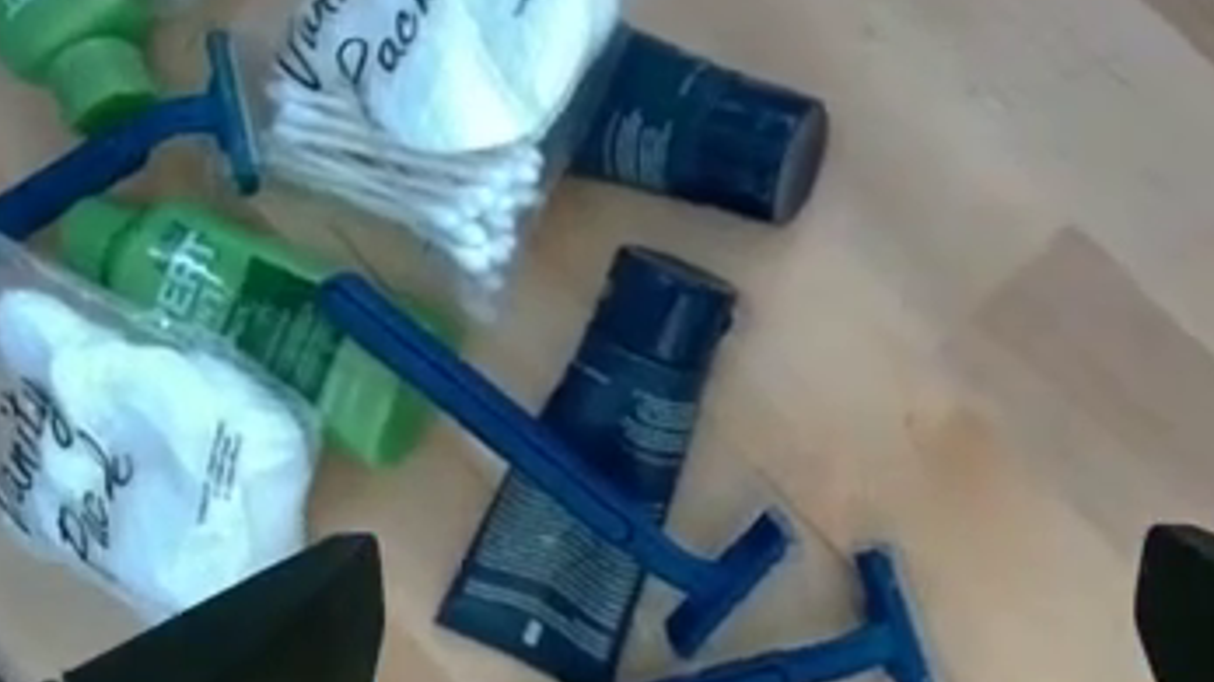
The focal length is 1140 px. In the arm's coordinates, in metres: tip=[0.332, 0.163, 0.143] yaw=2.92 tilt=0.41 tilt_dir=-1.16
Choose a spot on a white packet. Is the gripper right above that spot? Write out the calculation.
White packet: at (138, 445)
Where the gripper would land: (899, 467)
Error right in the picture: about -0.159 m
Error up in the picture: about 0.005 m
Picture right, in the arm's axes = (cos(yaw), sin(yaw)) = (cos(2.92), sin(2.92)) = (-0.976, 0.220)
Picture up, in the arm's axes = (-sin(yaw), cos(yaw)) = (-0.220, -0.976)
Move = error right * picture right + error up * picture up = -0.159 * (-0.976, 0.220) + 0.005 * (-0.220, -0.976) = (0.154, -0.040) m
Target = tip + move = (0.332, 0.163) + (0.154, -0.040) = (0.486, 0.123) m
Length of the move = sqrt(0.154^2 + (-0.040)^2) = 0.159 m
Lined up (within 0.02 m)? 0.159 >= 0.02, so no
